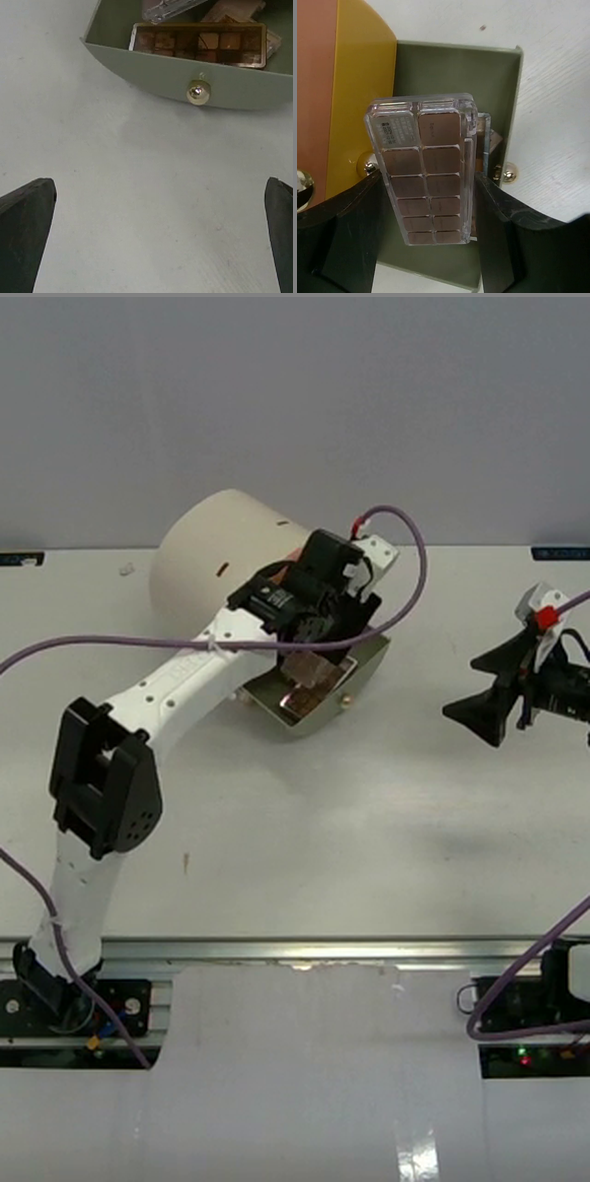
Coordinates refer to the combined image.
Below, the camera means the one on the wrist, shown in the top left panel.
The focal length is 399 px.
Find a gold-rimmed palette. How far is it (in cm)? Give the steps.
Location: (198, 41)
Edge pixels: (133, 31), (266, 47)
Span in pixels = sqrt((266 - 133)^2 + (47 - 31)^2) = 134 px
Physical span: about 12.8 cm
Distance = focal length * physical span / span in pixels = 399 * 12.8 / 134 = 38.1 cm
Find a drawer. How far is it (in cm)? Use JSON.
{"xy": [146, 69], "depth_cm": 36.5}
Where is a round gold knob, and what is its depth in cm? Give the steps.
Location: (198, 90)
Edge pixels: (195, 105), (203, 80)
Span in pixels = sqrt((203 - 195)^2 + (105 - 80)^2) = 26 px
Physical span: about 2.4 cm
Distance = focal length * physical span / span in pixels = 399 * 2.4 / 26 = 36.8 cm
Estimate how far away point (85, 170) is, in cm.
39.5
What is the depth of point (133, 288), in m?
0.344
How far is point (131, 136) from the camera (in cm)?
40.9
